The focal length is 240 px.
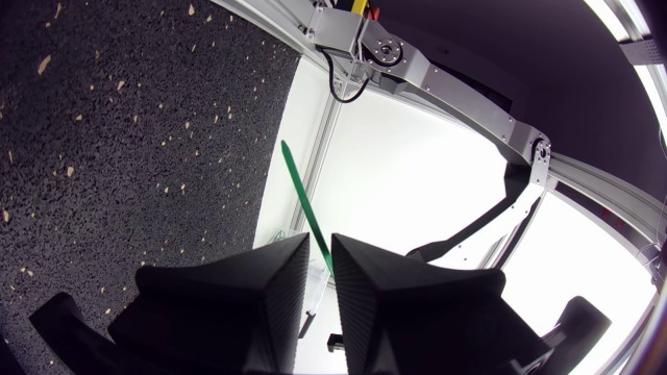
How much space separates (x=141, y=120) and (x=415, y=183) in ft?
2.407

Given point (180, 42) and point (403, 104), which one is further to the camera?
point (403, 104)

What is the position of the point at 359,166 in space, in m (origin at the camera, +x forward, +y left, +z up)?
(0.747, -0.112, 0.030)

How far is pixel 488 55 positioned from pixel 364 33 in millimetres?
2568

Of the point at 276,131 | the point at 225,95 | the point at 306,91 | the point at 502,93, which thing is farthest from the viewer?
the point at 502,93

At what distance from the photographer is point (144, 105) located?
11.6 cm

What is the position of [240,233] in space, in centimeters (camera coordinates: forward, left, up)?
(35.9, 13.5, -9.4)

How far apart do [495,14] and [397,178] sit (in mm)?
1604

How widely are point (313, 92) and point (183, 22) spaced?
40.1cm

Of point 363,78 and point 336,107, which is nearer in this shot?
point 363,78

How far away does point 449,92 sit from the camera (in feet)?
0.896

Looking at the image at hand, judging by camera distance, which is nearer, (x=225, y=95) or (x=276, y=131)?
(x=225, y=95)

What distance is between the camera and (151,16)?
0.087 metres

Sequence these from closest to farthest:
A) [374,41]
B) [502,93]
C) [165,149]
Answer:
[165,149], [374,41], [502,93]

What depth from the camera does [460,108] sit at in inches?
10.87

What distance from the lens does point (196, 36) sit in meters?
0.133

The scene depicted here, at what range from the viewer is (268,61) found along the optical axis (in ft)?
0.816

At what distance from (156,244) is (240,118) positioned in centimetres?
15.7

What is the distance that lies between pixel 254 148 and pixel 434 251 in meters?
0.294

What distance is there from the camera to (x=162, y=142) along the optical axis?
145 millimetres

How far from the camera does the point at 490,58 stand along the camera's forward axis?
188.9cm

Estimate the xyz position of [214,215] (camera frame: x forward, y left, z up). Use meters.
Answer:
(0.260, 0.131, -0.047)

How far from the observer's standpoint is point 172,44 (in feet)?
0.379
